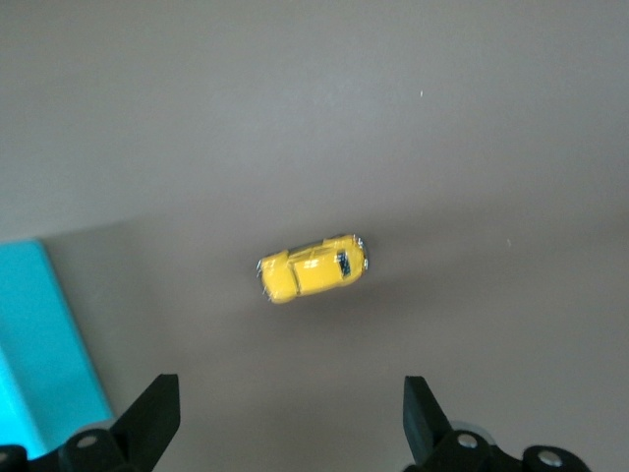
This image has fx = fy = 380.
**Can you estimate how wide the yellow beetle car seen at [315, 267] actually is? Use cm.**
~4.9 cm

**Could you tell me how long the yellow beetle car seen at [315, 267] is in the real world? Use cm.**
~10.9 cm

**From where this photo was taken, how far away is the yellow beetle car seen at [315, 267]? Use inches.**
~14.4 in

